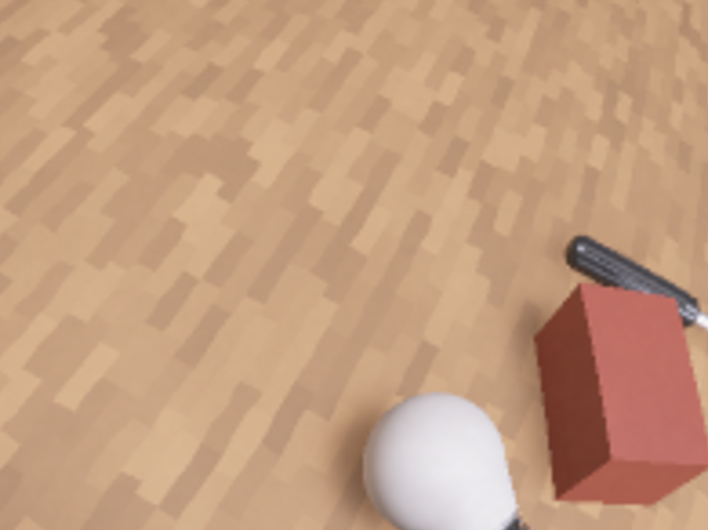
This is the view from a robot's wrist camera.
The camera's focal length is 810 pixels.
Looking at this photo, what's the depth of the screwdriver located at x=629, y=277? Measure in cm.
Depth: 38.1 centimetres.
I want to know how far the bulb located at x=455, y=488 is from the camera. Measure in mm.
Estimated at 258 millimetres.
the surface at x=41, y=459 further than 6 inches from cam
Yes.
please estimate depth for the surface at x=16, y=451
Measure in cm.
About 26.6 centimetres from the camera.
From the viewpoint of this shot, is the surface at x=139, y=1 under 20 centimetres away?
No.
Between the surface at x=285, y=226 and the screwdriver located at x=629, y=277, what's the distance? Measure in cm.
About 16.9 centimetres apart.
